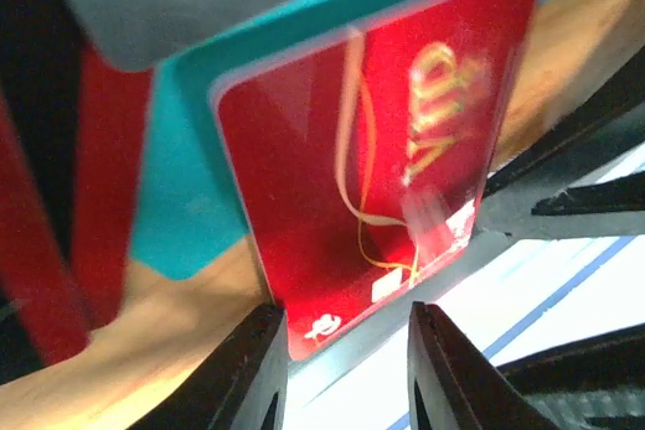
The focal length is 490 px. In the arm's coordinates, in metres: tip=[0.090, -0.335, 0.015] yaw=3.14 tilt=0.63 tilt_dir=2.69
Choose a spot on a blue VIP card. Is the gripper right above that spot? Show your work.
Blue VIP card: at (191, 219)
Where the gripper would land: (324, 297)
Error right in the picture ≈ -0.020 m
Error up in the picture ≈ 0.036 m
Picture right, in the arm's axes = (cos(yaw), sin(yaw)) = (cos(3.14), sin(3.14)) = (-1.000, 0.002)
Picture up, in the arm's axes = (-sin(yaw), cos(yaw)) = (-0.002, -1.000)
Move = error right * picture right + error up * picture up = -0.020 * (-1.000, 0.002) + 0.036 * (-0.002, -1.000) = (0.020, -0.036) m
Target = tip + move = (0.090, -0.335) + (0.020, -0.036) = (0.110, -0.371) m
Distance to move = sqrt(0.020^2 + (-0.036)^2) = 0.041 m
Lined up (within 0.02 m)? 0.041 >= 0.02, so no
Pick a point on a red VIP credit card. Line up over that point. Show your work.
Red VIP credit card: at (360, 139)
Where the gripper would land: (324, 297)
Error right in the picture ≈ 0.008 m
Error up in the picture ≈ 0.039 m
Picture right, in the arm's axes = (cos(yaw), sin(yaw)) = (cos(3.14), sin(3.14)) = (-1.000, 0.002)
Picture up, in the arm's axes = (-sin(yaw), cos(yaw)) = (-0.002, -1.000)
Move = error right * picture right + error up * picture up = 0.008 * (-1.000, 0.002) + 0.039 * (-0.002, -1.000) = (-0.008, -0.039) m
Target = tip + move = (0.090, -0.335) + (-0.008, -0.039) = (0.082, -0.374) m
Distance to move = sqrt((-0.008)^2 + (-0.039)^2) = 0.040 m
Lined up before the move (within 0.02 m)? 0.040 >= 0.02, so no
